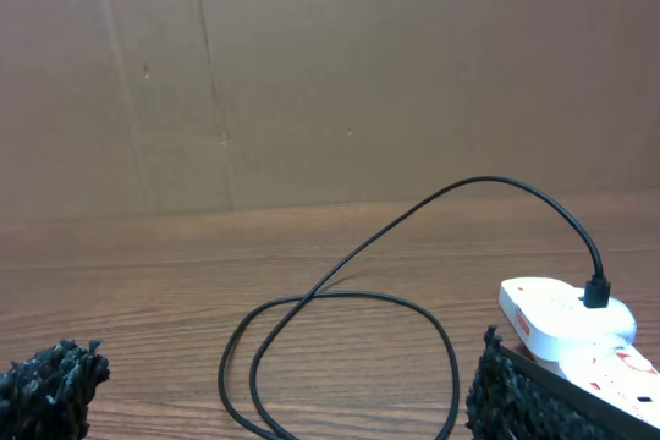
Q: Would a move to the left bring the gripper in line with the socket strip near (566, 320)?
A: No.
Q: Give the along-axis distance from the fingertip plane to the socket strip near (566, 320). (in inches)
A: 6 in.
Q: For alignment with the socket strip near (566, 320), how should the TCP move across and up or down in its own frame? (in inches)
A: 8 in right; 4 in down.
